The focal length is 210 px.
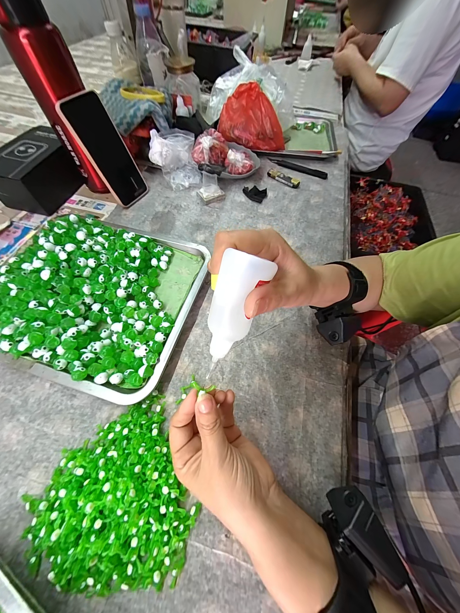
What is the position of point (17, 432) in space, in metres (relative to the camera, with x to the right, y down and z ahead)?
(-0.246, 0.146, 0.242)

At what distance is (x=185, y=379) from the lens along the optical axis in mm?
277

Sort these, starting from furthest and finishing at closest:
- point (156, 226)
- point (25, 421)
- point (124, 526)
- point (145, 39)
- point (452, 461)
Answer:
point (145, 39), point (156, 226), point (25, 421), point (124, 526), point (452, 461)

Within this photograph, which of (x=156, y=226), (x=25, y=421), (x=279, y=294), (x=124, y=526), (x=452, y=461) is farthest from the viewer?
(x=156, y=226)

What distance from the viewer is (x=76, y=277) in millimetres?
316

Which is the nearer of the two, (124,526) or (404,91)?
(124,526)

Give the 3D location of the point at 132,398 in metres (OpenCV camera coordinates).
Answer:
(-0.114, 0.108, 0.246)

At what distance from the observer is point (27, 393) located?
0.263 m

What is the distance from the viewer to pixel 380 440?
25.4 centimetres

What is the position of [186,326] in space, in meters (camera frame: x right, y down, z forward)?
(-0.064, 0.030, 0.312)

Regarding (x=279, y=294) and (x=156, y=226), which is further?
(x=156, y=226)

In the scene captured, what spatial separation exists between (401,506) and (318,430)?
0.323 ft

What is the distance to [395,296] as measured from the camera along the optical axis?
10.47 inches

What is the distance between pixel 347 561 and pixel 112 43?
3.046 ft

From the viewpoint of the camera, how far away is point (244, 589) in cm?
19.0

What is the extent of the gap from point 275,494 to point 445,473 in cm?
14.4

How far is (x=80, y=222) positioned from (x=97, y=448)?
351 millimetres

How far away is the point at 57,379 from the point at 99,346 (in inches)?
2.21

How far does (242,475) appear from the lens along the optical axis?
0.162 metres

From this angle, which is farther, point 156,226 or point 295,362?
point 156,226

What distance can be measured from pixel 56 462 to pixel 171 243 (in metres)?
0.324

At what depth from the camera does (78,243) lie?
13.31 inches

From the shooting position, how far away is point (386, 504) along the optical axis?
0.267 m
